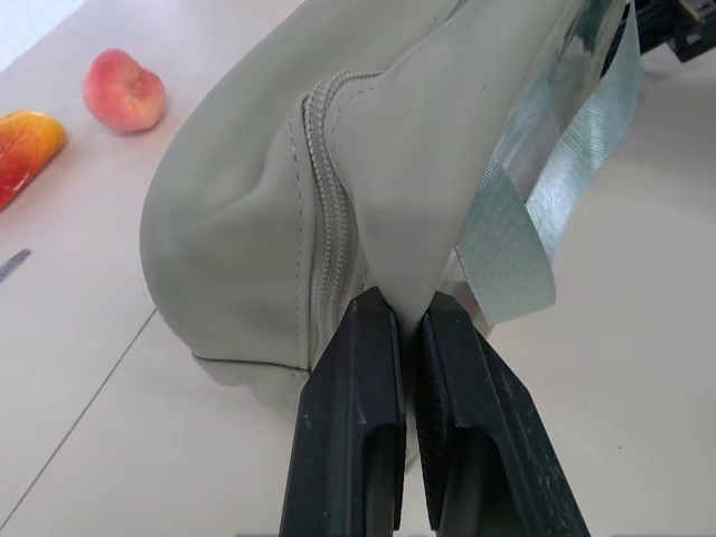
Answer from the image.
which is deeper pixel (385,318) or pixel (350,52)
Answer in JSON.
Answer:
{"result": "pixel (350,52)"}
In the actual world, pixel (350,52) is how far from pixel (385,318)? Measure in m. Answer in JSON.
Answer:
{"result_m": 0.081}
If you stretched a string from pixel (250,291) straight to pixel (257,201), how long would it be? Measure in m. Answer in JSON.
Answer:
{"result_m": 0.024}
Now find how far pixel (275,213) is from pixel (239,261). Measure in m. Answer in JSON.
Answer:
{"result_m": 0.016}
